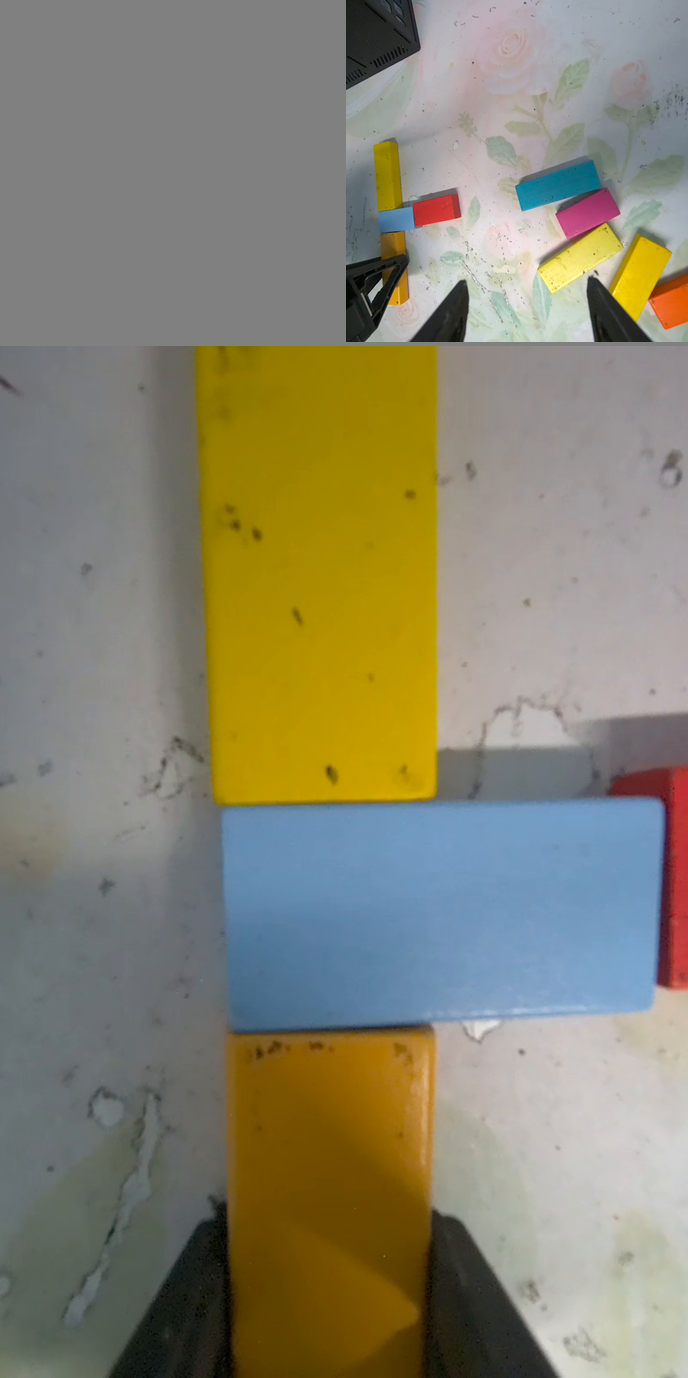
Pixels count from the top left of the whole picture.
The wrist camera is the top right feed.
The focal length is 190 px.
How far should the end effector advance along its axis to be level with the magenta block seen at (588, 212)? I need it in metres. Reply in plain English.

The along-axis distance from the fingertips to the magenta block seen at (588, 212) works out to 0.102 m.

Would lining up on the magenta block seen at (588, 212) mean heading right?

Yep.

